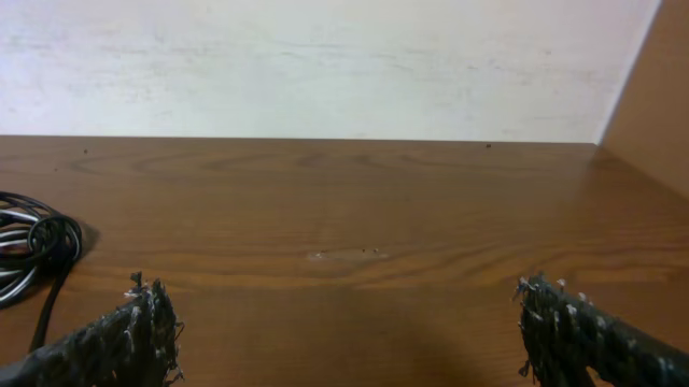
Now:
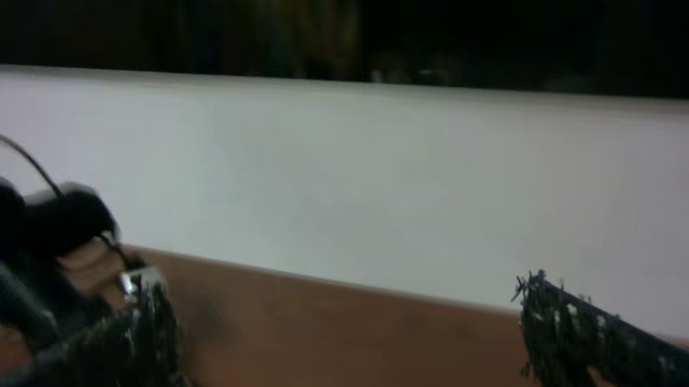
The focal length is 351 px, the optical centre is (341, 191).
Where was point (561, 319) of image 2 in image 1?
on the gripper
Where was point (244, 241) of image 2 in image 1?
[88, 99]
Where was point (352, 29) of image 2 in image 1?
out of view
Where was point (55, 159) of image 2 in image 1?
out of view
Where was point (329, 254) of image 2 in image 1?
[203, 101]
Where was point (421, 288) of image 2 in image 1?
[313, 128]
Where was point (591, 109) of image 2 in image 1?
out of view
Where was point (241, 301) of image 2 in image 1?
[95, 165]
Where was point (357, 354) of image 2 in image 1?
[246, 190]
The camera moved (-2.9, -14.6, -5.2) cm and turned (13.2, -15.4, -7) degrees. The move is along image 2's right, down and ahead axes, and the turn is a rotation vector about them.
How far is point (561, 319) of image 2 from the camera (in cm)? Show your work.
Match in image 1: it moves with the camera, so can't triangulate
Estimated depth: about 7.6 cm
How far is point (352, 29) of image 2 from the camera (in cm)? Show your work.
Match in image 1: out of view, so can't triangulate
Estimated depth: about 57.7 cm
